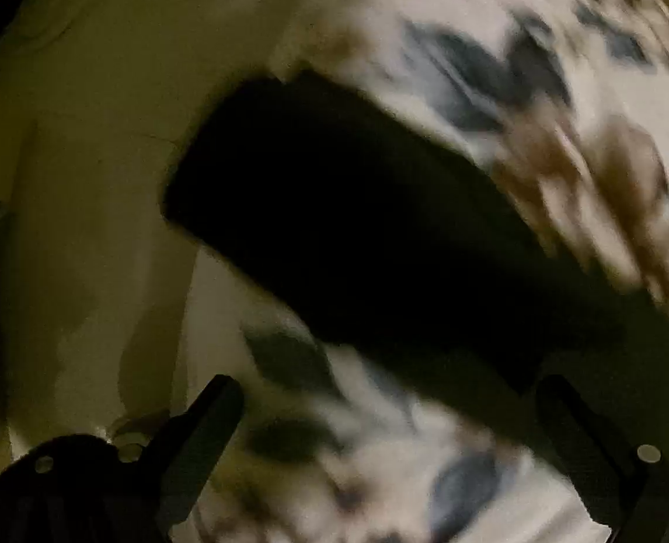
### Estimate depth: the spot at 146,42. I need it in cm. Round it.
approx. 39 centimeters

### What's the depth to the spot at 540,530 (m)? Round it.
approx. 0.11 meters

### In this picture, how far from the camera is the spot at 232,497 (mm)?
approx. 121 millimeters

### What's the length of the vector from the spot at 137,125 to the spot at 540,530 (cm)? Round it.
approx. 56 centimeters

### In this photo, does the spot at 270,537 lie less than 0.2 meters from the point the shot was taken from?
yes

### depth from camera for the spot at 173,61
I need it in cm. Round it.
approx. 40 centimeters

